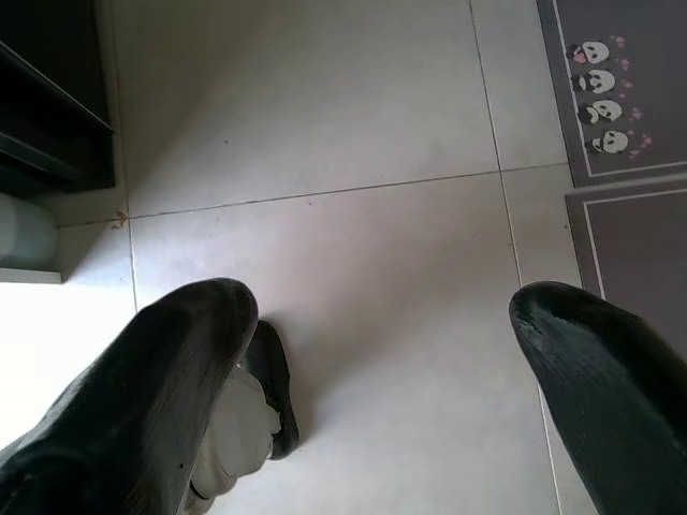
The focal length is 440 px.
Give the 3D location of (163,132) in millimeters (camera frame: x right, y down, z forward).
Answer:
(-285, -188, 675)

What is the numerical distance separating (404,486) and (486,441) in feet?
0.458

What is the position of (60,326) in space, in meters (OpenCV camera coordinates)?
(-0.425, 0.110, 0.641)

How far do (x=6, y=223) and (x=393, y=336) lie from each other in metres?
0.536

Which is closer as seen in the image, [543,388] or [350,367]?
[543,388]

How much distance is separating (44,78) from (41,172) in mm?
146

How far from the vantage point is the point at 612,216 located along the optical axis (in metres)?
0.676

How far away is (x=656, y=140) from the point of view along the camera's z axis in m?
0.692

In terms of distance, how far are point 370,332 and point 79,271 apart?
44.6 centimetres

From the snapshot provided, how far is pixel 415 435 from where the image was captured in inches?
25.28

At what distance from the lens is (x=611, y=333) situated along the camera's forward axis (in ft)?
0.228

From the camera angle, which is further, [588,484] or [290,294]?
[290,294]

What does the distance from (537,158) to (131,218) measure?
635 mm

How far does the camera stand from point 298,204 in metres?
0.663

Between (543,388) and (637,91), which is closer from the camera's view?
(543,388)

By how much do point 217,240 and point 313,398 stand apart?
27.6cm

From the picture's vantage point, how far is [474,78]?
0.690 meters

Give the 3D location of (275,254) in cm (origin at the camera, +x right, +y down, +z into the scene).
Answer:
(-10.7, 0.3, 65.6)

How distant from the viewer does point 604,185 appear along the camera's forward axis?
68.3cm

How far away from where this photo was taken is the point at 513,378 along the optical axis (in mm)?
654

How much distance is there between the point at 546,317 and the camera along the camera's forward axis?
0.274 feet
